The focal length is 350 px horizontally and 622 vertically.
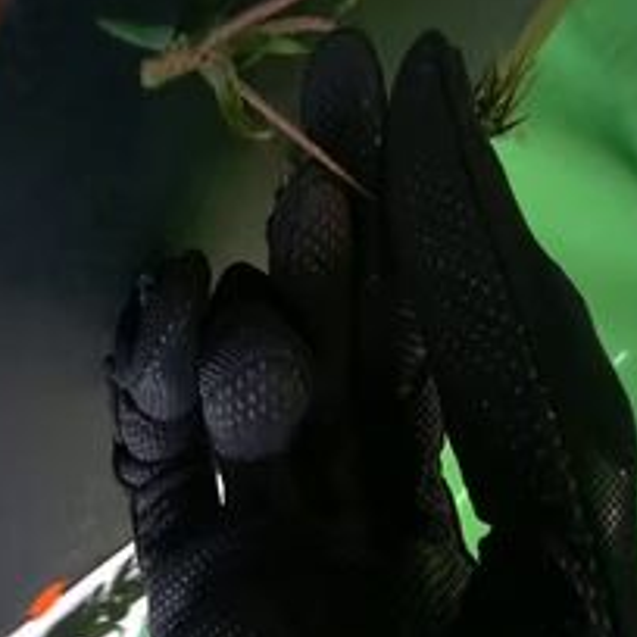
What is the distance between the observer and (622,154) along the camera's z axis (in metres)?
1.026

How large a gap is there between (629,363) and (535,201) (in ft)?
1.281

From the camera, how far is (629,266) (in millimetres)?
1047

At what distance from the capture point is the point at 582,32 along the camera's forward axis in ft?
3.438

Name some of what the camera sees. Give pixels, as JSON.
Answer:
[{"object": "sprig", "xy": [207, 51]}]

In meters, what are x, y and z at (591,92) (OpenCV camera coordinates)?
(0.817, -0.381, 1.046)

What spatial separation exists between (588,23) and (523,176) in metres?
0.291

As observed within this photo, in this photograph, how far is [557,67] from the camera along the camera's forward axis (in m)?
1.077

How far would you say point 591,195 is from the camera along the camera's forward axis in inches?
41.99

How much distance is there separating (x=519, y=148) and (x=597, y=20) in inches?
10.78

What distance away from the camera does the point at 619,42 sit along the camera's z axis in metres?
1.014

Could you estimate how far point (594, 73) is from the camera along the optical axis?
104.0cm

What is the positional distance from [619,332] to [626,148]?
12.17 inches

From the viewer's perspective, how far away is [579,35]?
1.051 meters

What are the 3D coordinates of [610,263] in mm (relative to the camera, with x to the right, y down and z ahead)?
(890, -94, 1065)
